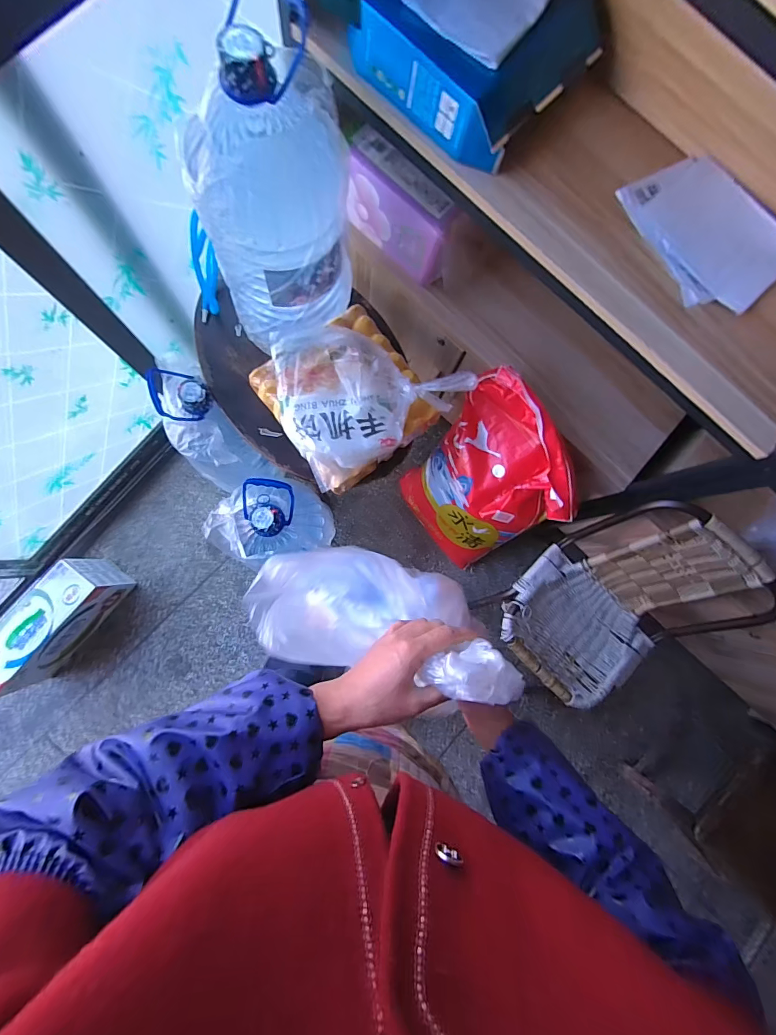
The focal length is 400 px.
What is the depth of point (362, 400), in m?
0.717
